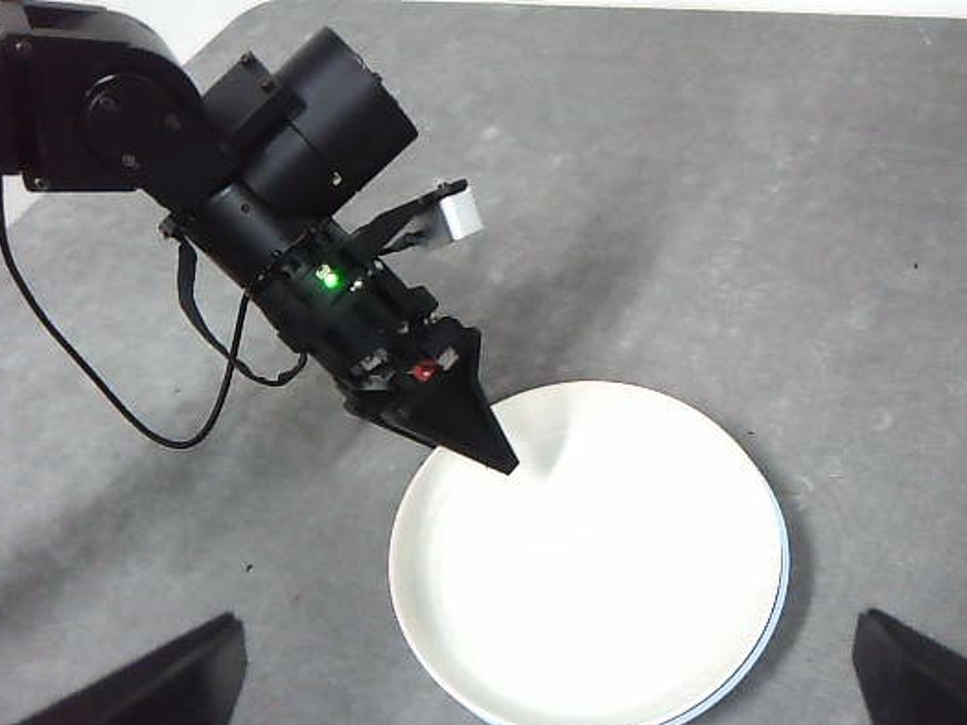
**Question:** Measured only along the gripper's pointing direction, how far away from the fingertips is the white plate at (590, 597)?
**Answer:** 27.3 centimetres.

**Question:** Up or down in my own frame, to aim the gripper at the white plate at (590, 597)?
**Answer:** Down.

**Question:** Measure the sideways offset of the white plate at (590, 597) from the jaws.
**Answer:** 2.1 centimetres right.

